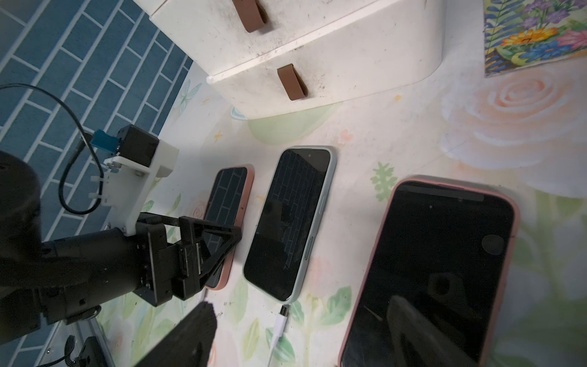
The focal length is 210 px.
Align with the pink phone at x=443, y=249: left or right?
Right
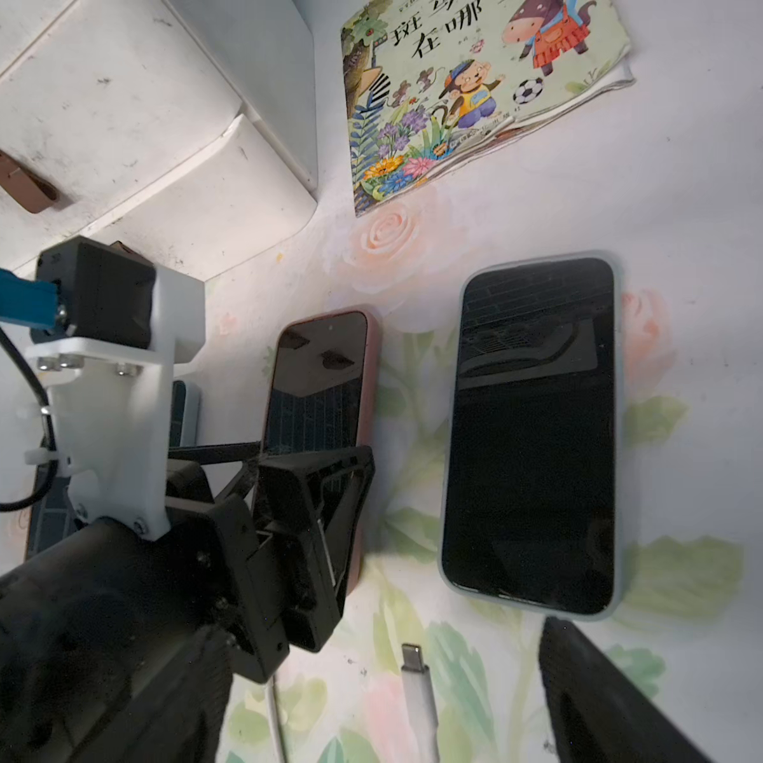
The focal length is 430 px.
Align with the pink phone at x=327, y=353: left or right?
Left
